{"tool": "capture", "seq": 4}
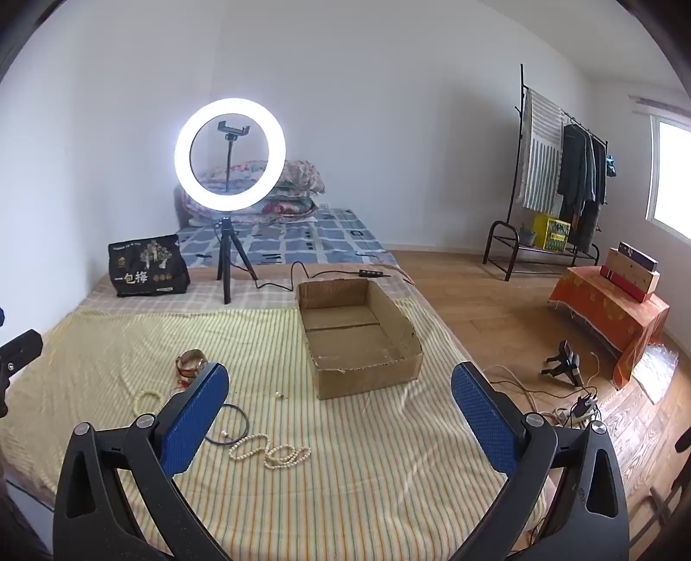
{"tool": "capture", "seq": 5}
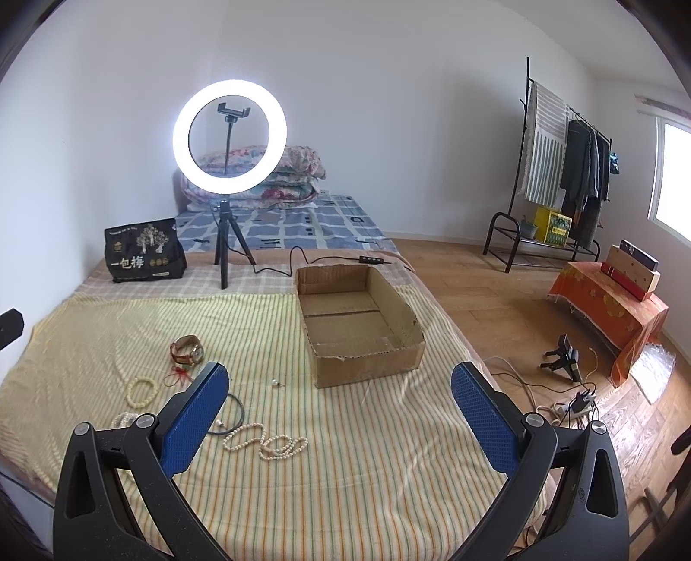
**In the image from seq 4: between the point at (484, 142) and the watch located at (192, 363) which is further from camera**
the point at (484, 142)

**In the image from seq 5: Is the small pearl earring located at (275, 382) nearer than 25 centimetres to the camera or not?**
no

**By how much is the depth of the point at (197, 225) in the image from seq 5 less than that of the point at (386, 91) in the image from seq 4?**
43.9 centimetres

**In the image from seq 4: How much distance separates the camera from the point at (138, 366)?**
36.0 centimetres

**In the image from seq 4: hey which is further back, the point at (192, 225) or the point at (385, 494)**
the point at (192, 225)

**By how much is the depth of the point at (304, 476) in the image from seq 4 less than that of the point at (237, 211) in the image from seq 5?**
95.5 centimetres

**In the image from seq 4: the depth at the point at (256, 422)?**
31.4 centimetres

